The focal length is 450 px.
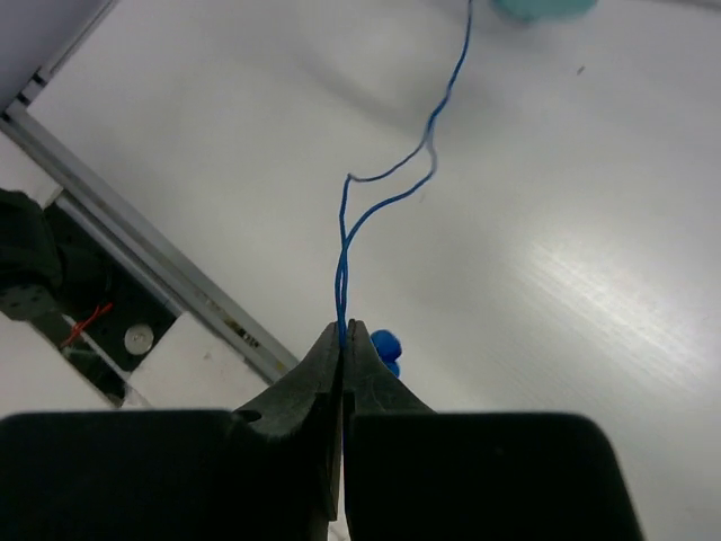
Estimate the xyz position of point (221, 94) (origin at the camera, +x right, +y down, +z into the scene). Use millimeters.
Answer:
(-148, -188, 462)

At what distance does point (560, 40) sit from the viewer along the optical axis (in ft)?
1.344

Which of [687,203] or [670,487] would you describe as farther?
[687,203]

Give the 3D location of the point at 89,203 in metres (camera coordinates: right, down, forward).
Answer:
(-0.289, -0.074, 0.467)

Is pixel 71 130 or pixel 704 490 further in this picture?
pixel 71 130

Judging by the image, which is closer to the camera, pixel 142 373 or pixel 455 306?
pixel 455 306

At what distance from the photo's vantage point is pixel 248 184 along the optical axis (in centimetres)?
43.9

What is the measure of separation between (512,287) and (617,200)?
11.8 centimetres

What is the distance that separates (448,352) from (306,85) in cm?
29.5

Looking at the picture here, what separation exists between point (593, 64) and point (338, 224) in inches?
10.78

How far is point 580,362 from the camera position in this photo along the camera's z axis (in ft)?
1.183

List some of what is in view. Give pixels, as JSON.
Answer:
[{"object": "thin blue cable", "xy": [343, 282]}, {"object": "blue plug", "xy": [384, 345]}]

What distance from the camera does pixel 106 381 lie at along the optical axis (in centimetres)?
43.4

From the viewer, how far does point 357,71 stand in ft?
1.443

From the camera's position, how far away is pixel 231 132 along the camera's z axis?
1.484ft

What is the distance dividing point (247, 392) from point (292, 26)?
1.221ft

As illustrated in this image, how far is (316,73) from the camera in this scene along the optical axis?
0.447 meters

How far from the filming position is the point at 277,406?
8.0 cm
